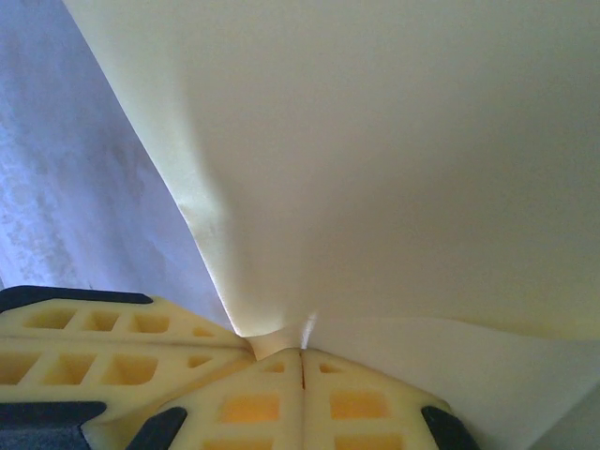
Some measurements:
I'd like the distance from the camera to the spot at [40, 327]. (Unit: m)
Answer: 0.090 meters.
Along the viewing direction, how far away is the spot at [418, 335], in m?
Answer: 0.067 meters.
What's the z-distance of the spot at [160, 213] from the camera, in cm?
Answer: 11.9 centimeters.
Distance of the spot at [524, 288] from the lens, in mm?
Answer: 52 millimeters.
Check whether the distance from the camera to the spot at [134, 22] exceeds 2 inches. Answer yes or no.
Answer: Yes.
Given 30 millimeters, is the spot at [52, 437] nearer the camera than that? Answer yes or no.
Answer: No.
